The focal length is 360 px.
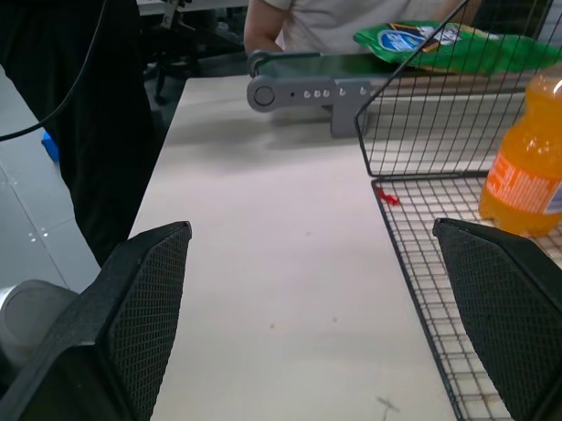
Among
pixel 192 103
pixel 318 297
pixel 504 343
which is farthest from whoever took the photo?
pixel 192 103

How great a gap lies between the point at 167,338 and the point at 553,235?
33.1 centimetres

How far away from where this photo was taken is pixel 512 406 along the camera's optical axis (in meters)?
0.069

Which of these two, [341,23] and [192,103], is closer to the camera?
[192,103]

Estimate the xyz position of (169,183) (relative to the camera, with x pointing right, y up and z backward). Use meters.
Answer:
(-0.120, 0.030, -0.388)

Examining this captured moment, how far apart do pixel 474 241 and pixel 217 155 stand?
0.370 metres

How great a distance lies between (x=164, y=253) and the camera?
0.263ft

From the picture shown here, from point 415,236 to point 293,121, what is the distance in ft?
0.823

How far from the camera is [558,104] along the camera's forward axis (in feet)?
0.783

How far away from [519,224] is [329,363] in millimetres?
199

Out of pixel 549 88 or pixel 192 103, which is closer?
pixel 549 88

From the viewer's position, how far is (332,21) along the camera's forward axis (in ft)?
2.503

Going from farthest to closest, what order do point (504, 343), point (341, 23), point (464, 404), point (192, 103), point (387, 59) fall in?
point (341, 23)
point (192, 103)
point (387, 59)
point (464, 404)
point (504, 343)

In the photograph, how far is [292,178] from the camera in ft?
1.245

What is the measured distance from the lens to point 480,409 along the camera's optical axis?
19.4cm

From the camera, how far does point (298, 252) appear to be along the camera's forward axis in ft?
0.965

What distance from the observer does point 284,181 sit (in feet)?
1.233

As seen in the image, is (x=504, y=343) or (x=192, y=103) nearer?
(x=504, y=343)

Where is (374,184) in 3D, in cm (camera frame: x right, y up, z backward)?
(9.4, 2.7, -36.0)

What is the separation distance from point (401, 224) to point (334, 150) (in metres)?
0.140

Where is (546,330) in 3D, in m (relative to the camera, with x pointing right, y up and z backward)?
(0.046, -0.021, -0.062)

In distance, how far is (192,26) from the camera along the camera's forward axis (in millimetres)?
438

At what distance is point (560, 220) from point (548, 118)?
0.094m
